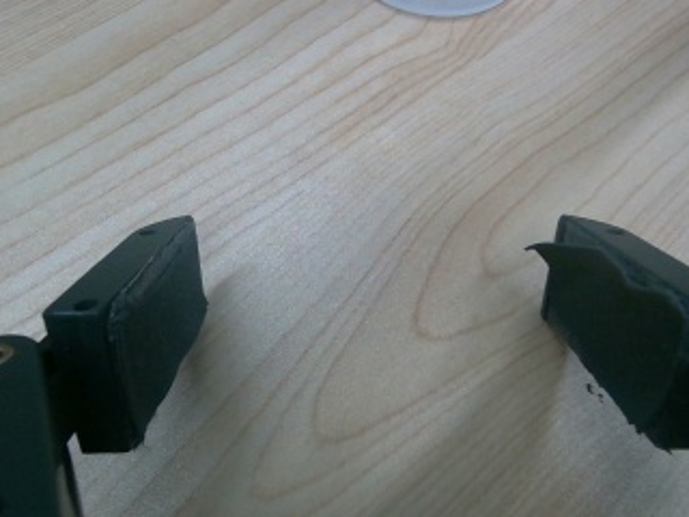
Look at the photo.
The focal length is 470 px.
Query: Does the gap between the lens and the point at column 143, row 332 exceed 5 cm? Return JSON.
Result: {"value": true}
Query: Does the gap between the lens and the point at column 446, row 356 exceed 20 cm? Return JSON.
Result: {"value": false}
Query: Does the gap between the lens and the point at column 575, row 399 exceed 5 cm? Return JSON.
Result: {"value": true}
